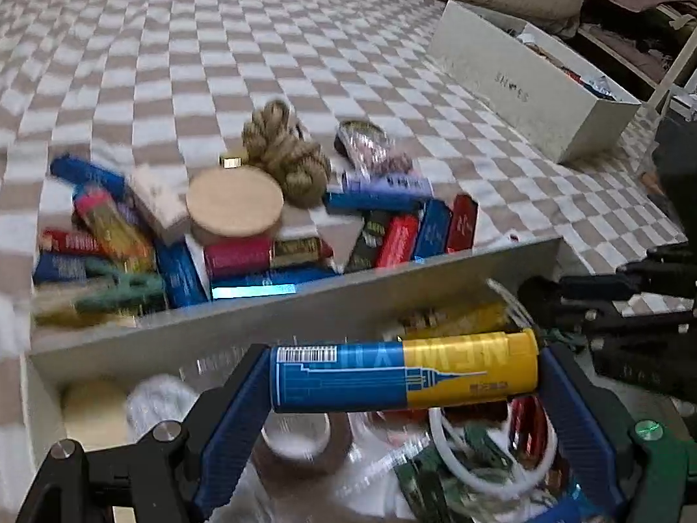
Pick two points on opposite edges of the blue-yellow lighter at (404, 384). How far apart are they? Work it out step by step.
True span ≈ 1.9 cm
Edge pixels: (402, 341), (406, 408)
Span in the image = √((406 - 402)² + (408 - 341)²) = 67 px
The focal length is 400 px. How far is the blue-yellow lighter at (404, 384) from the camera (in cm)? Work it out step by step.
Distance = focal length × true span / span in the image = 400 × 1.9 / 67 = 11.3 cm
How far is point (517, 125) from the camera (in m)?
0.562
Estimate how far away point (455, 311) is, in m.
0.229
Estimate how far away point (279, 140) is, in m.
0.267
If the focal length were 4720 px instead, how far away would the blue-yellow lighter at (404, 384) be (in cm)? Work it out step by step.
Distance = focal length × true span / span in the image = 4720 × 1.9 / 67 = 133.9 cm
